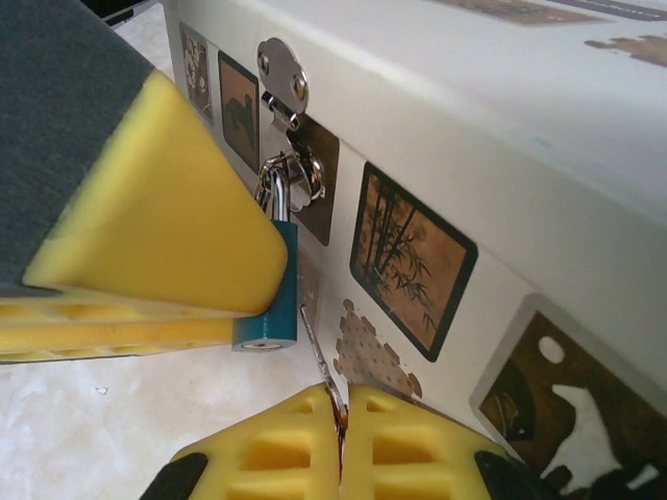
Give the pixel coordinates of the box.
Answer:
[500,136]

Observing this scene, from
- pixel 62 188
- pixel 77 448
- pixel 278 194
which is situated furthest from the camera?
pixel 77 448

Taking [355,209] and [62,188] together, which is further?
[355,209]

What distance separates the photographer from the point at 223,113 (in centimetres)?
13.5

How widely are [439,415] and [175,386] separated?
15.1cm

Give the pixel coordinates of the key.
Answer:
[321, 359]

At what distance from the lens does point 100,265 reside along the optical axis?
1.97 inches

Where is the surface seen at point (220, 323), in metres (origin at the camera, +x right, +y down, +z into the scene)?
(-0.025, 0.015, 0.092)

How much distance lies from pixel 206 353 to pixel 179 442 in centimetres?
4.1

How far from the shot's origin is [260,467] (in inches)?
2.80

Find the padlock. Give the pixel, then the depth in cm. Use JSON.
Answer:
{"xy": [276, 306], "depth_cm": 7.8}

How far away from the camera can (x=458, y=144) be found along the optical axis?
5.7 centimetres

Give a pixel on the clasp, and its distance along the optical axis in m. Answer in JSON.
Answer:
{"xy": [282, 78], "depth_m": 0.095}

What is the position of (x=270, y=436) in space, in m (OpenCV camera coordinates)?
(-0.011, 0.032, 0.071)

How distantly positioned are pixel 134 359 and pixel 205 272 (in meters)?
0.174

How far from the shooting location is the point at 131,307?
59mm

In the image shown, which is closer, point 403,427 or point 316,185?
point 403,427

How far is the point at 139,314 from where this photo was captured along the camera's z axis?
6.4 cm

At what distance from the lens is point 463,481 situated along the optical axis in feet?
0.187

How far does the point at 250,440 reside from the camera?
0.069 meters
